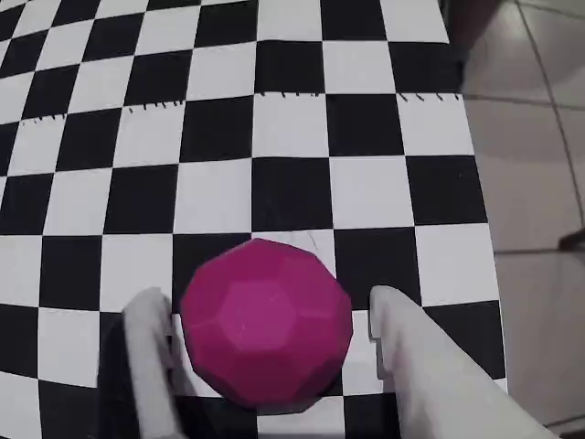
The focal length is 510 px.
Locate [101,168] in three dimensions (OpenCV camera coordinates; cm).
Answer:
(-6.3, -1.3, 12.5)

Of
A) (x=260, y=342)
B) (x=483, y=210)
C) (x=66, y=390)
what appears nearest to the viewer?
(x=260, y=342)

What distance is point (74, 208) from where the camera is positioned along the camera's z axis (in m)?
0.12

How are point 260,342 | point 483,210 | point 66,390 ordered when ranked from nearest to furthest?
point 260,342 → point 66,390 → point 483,210

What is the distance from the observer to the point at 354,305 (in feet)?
0.38

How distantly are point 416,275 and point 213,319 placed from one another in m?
0.06

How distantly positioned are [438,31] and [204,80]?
0.247 feet

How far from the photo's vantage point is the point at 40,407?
10.0cm

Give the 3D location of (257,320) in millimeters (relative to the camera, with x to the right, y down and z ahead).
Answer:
(-12, 17, 82)

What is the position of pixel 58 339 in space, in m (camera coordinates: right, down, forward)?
(-0.070, 0.032, 0.108)

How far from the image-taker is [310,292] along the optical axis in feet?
0.28

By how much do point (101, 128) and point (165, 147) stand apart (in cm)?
2.3

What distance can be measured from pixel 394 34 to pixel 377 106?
0.097 ft

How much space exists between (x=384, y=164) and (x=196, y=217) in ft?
0.16

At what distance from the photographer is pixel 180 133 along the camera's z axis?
0.428ft

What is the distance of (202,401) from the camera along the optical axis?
106mm

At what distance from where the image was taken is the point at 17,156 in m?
0.13

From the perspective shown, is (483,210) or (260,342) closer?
(260,342)

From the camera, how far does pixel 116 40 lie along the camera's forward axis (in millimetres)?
142

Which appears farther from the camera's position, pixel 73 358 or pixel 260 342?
pixel 73 358

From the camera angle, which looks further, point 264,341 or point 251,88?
point 251,88

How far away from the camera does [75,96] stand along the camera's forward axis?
134 mm
